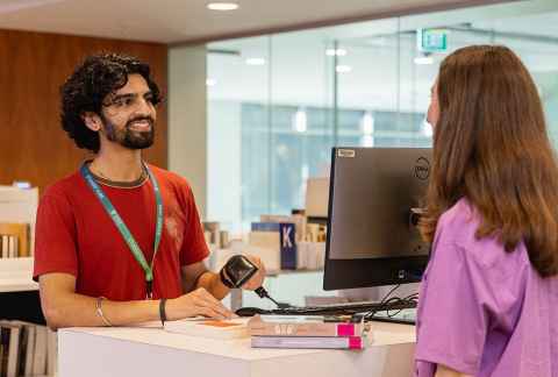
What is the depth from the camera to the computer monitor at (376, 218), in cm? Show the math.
Edges: (374, 146), (374, 286)
True span across the view ≈ 37.0 cm
Apparent span = 286 − 146 = 140 px
Focal length ≈ 1080 px
Distance from the camera = focal length × true span / apparent span = 1080 × 37.0 / 140 = 285.4 cm
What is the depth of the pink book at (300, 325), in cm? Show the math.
Edges: (246, 325), (370, 327)
True span across the view ≈ 26.1 cm
Apparent span = √((370 − 246)² + (327 − 325)²) = 124 px
Distance from the camera = focal length × true span / apparent span = 1080 × 26.1 / 124 = 227.3 cm
